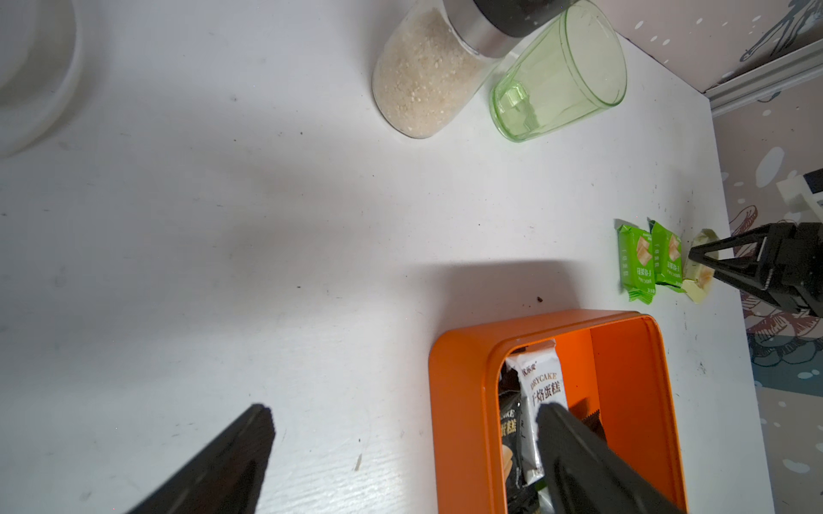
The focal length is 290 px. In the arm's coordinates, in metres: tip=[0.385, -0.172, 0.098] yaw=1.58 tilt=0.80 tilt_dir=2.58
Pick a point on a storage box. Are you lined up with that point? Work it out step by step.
Storage box: at (464, 399)
Going straight down, the gripper lands at: (336, 368)
Gap right in the picture ≈ 0.063 m
Gap up in the picture ≈ -0.016 m
Picture right, in the arm's axes = (cos(yaw), sin(yaw)) = (cos(1.58), sin(1.58)) = (-0.009, 1.000)
Picture up, in the arm's axes = (-sin(yaw), cos(yaw)) = (-1.000, -0.009)
Move = gap right × picture right + gap up × picture up = 0.063 × (-0.009, 1.000) + (-0.016) × (-1.000, -0.009) = (0.015, 0.063) m
Target = tip + move = (0.385, -0.172) + (0.015, 0.063) = (0.400, -0.109) m
Distance to move = √(0.015² + 0.063²) = 0.065 m
Lined up (within 0.02 m)? 0.065 ≥ 0.02, so no
